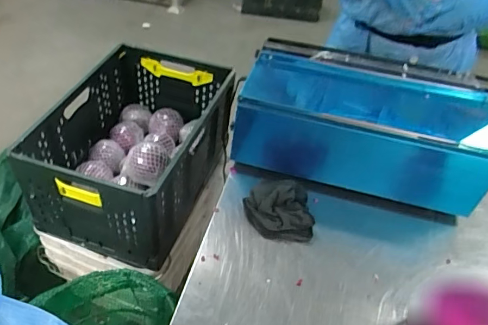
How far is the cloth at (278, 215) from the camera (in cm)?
82.3
